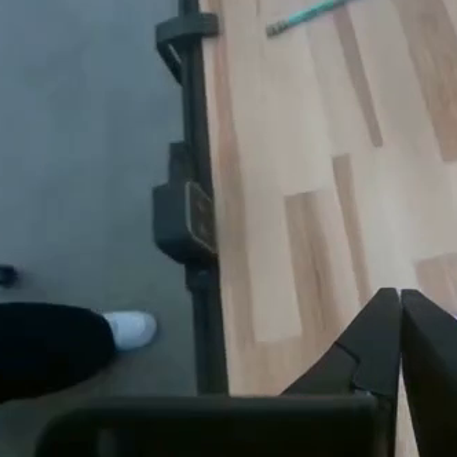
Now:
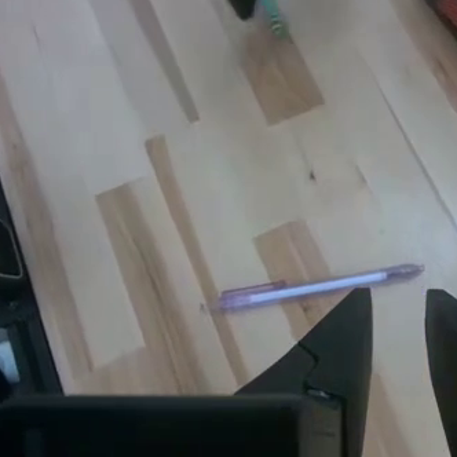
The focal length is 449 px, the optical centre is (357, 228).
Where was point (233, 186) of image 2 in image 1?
[403, 211]
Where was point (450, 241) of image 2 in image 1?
out of view
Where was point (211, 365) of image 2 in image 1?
hidden
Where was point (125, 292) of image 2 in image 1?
[293, 285]
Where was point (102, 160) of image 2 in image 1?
[294, 167]
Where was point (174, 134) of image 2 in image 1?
[358, 156]
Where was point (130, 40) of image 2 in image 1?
[334, 71]
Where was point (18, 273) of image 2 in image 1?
[214, 248]
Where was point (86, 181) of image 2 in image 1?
[277, 182]
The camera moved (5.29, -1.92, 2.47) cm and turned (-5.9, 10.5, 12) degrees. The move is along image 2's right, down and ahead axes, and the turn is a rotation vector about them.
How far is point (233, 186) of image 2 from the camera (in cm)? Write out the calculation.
Match in image 1: (403, 211)
Lens distortion: small
With the camera's turn undone = (403, 211) rotated by (5.9, -10.5, -12) degrees = (312, 164)
Parallax in x = 312 − 233 = 79 px
Pixels from centre = 312 − 357 = -45 px
Depth = (focal length × move right − pixels from centre × move ahead) ÷ parallax = (449 × 5.29 − (-45) × 2.47) ÷ 79 = (2375.21 − (-111.15)) ÷ 79 = 2486.36 ÷ 79 = 31.5 cm
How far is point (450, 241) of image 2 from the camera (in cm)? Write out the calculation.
Match in image 1: out of view, so can't triangulate
Depth ≈ 31.3 cm
